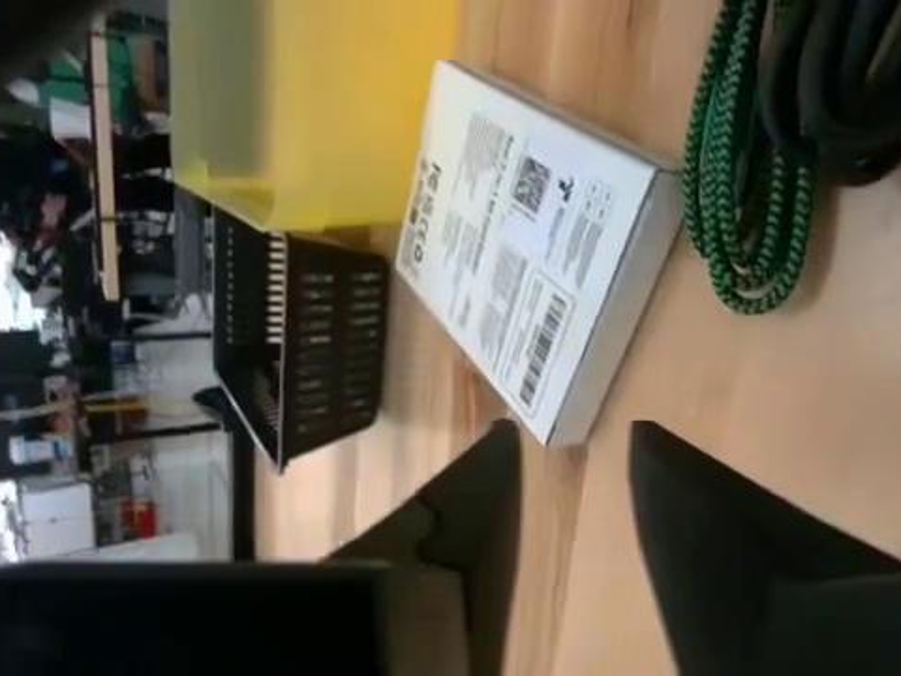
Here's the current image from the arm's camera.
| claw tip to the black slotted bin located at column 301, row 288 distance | 18 centimeters. |
